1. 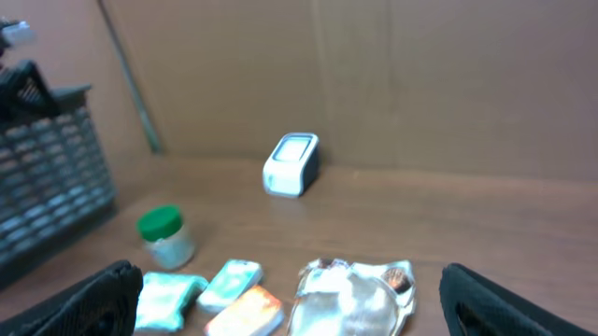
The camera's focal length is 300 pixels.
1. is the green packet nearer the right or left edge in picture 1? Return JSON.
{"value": "left"}
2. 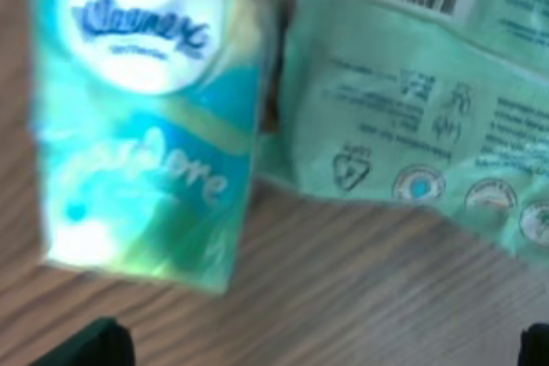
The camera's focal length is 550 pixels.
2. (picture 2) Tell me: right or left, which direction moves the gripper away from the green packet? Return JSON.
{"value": "left"}
